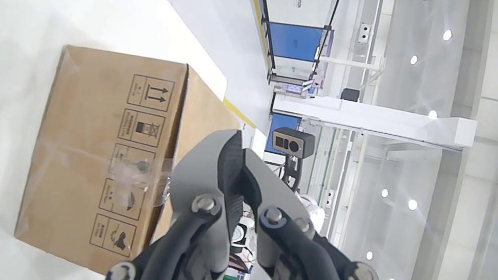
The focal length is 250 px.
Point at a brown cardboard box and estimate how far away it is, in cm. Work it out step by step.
Position in the image: (118, 121)
Edges: (95, 270), (160, 60)
Span in pixels = √((160 − 95)² + (270 − 60)²) = 220 px
Physical span ≈ 22.3 cm
Distance = focal length × physical span / span in pixels = 250 × 22.3 / 220 = 25.3 cm
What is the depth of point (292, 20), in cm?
388.8
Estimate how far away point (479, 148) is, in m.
4.24
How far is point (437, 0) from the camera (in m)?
4.97
